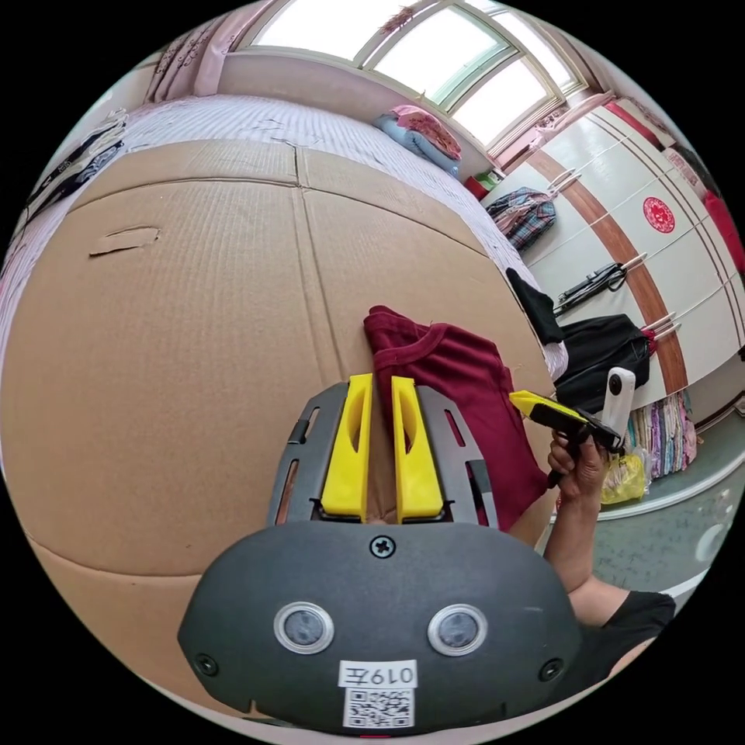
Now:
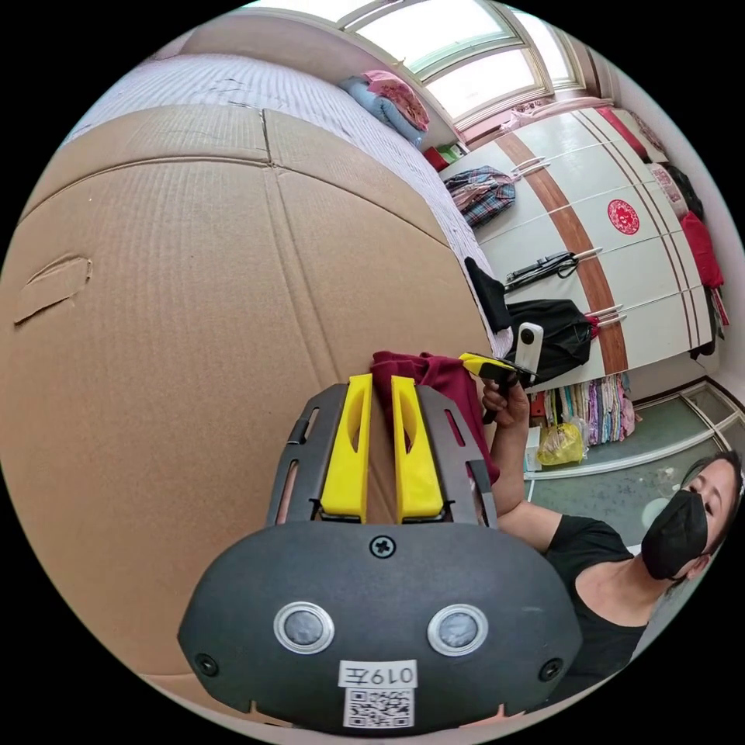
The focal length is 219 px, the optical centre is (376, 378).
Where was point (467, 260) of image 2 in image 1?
[508, 271]
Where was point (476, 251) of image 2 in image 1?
[520, 267]
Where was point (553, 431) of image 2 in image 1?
[615, 465]
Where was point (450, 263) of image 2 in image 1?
[482, 269]
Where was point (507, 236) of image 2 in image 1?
[554, 255]
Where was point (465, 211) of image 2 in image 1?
[509, 235]
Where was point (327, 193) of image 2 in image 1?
[347, 203]
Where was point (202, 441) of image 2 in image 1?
[200, 338]
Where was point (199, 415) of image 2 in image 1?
[205, 322]
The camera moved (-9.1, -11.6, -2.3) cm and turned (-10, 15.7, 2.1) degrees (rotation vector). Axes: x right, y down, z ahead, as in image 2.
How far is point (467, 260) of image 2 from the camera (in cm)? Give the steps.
Match in image 1: (508, 271)
Lens distortion: too large to triangulate
Depth by eye ≈ 96.3 cm
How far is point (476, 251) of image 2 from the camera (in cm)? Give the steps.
Match in image 1: (520, 267)
Lens distortion: too large to triangulate
Depth by eye ≈ 127.0 cm
